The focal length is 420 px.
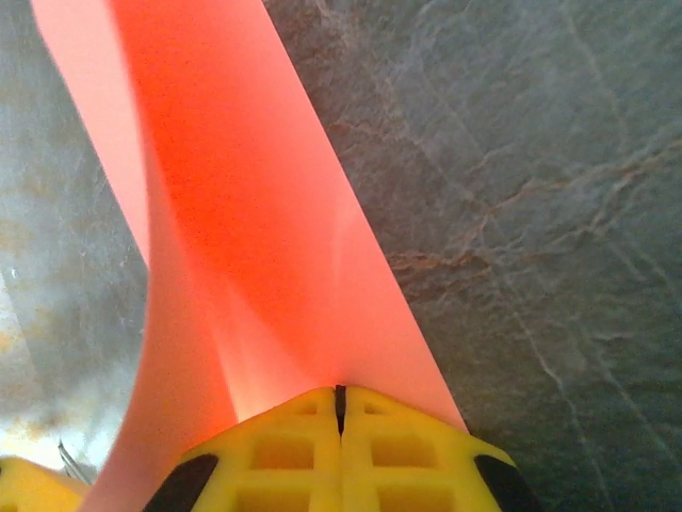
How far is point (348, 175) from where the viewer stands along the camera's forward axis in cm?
7.7

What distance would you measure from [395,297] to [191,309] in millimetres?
67

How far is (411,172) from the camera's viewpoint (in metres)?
0.067

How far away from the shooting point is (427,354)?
7.5 cm

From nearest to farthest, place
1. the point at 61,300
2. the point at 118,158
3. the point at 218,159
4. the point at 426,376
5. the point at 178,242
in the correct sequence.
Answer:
the point at 426,376 → the point at 218,159 → the point at 178,242 → the point at 118,158 → the point at 61,300

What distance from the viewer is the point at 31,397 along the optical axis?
60.5 cm

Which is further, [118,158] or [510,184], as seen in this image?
[118,158]

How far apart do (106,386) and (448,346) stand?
279 mm

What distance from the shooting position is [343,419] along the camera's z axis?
0.077 metres

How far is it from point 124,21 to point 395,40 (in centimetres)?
9.7

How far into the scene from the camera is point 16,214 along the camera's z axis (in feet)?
1.129

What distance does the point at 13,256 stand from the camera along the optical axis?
1.382 feet

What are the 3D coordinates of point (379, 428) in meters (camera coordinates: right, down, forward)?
(0.006, 0.031, 0.072)

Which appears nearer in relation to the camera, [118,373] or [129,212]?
[129,212]

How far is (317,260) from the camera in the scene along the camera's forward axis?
0.087m

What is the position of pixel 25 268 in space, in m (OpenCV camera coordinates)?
(-0.302, 0.015, 0.388)

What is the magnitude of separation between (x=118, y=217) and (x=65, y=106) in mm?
59

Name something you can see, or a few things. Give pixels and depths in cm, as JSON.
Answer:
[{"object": "paper", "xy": [256, 245], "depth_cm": 10.0}]
